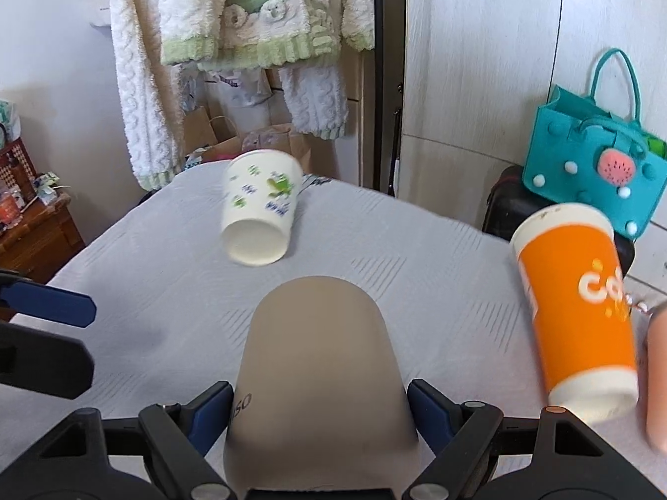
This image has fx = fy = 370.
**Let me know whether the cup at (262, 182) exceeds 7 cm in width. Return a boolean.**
false

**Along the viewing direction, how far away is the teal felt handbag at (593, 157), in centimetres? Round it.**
49 cm

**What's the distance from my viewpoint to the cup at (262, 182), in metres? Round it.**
0.27 m

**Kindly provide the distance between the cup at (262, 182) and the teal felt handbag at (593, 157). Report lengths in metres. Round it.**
0.62 m

